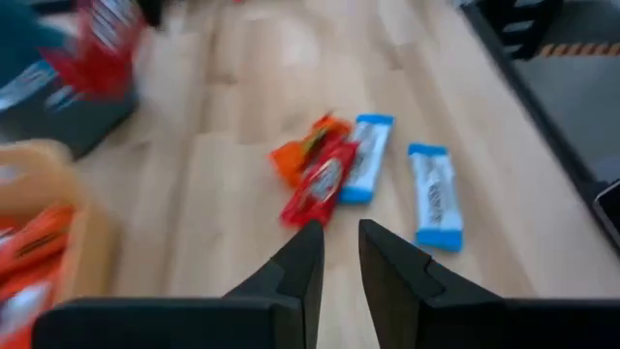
The camera is separated from the orange packet at (298, 154) by 260 mm.
The lateral offset of the red candy at (320, 186) from the gripper fingertips is 5 mm left.
For alignment with the orange packet at (298, 154), the direction of travel is left.
From the lens, the red candy at (320, 186) is about 245 mm away.
